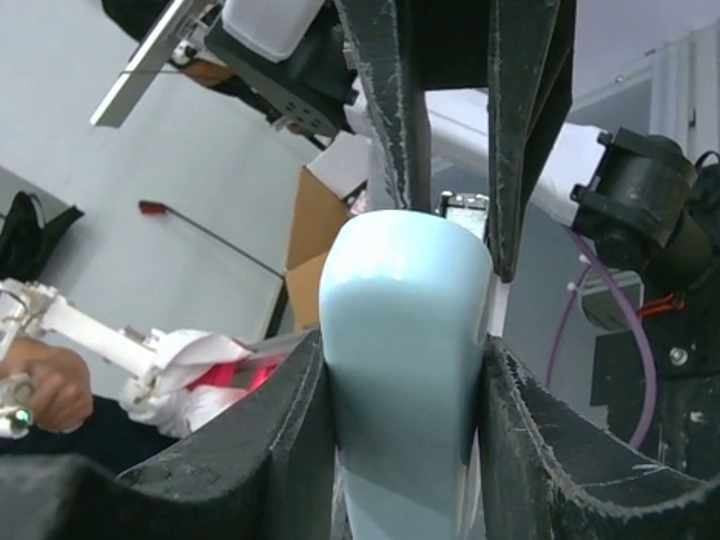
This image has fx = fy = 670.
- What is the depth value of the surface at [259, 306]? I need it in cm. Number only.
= 276.1
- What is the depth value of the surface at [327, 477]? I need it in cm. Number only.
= 12.0
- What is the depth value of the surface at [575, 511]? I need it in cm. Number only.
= 6.0
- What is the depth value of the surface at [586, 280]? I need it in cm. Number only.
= 62.4
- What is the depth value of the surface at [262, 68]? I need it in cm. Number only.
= 50.4
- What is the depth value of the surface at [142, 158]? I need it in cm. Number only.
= 262.6
